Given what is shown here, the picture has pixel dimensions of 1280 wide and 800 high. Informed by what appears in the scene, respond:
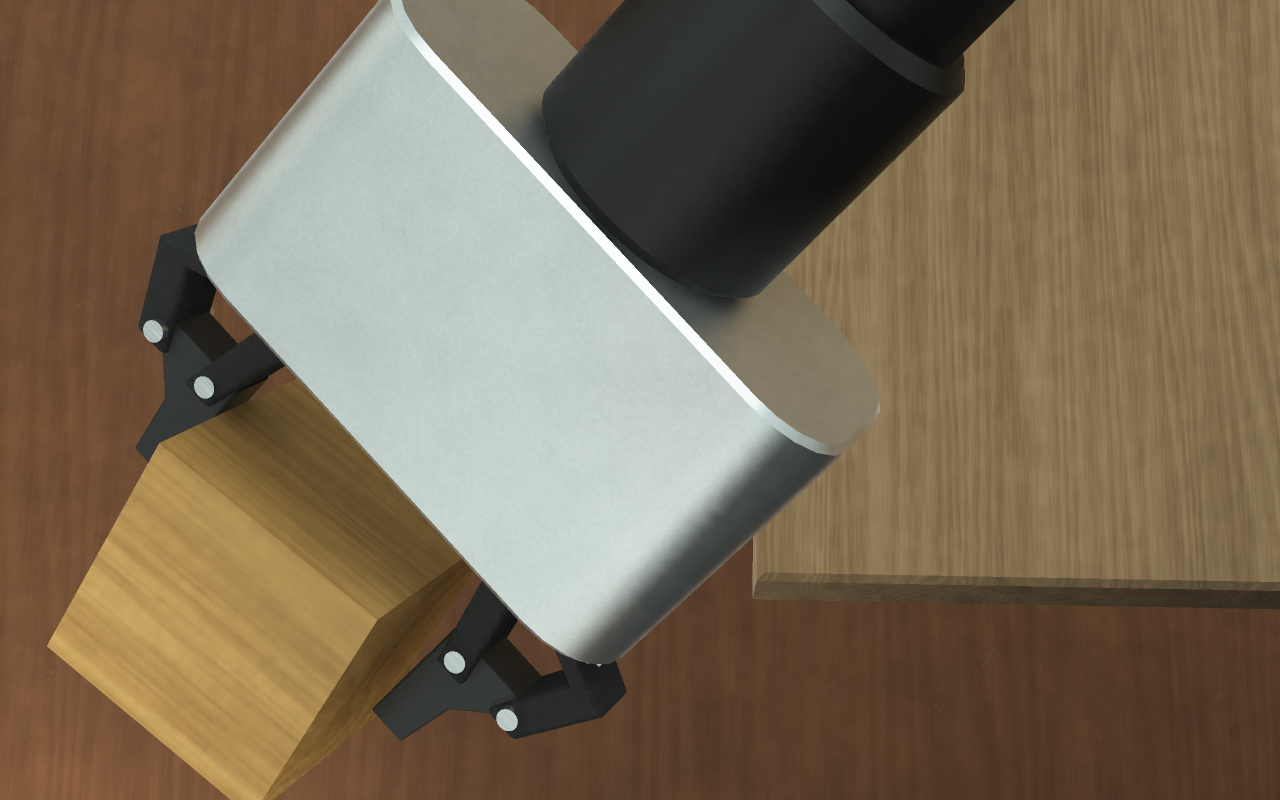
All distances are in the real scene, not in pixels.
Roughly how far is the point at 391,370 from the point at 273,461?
0.050 meters

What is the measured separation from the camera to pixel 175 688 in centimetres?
41.5

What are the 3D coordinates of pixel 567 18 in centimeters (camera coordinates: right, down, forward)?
(-4.9, -25.9, 145.2)

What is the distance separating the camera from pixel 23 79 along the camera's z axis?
1.444 metres

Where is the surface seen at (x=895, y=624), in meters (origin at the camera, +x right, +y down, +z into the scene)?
(0.160, 0.140, 1.336)

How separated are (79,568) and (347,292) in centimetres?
102.6

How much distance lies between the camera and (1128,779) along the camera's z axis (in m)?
1.308

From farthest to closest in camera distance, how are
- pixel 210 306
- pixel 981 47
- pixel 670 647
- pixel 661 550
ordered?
1. pixel 670 647
2. pixel 981 47
3. pixel 210 306
4. pixel 661 550

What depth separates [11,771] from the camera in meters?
1.316

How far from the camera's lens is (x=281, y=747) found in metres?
0.409

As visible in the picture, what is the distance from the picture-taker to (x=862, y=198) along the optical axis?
0.592 m

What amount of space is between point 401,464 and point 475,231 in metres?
0.046

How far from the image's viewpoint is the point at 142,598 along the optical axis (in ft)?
1.352

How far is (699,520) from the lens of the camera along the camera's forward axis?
0.368 metres

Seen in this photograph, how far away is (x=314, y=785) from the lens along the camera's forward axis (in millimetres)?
1312

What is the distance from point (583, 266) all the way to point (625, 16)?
0.043m

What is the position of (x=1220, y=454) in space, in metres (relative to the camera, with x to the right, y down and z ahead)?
(0.155, 0.015, 0.571)

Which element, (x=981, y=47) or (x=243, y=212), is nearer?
(x=243, y=212)

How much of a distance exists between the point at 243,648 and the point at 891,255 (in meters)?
0.247

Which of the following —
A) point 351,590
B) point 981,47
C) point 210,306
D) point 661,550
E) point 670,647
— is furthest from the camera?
point 670,647

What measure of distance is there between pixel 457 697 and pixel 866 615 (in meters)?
0.941

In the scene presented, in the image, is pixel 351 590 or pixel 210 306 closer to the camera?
pixel 351 590
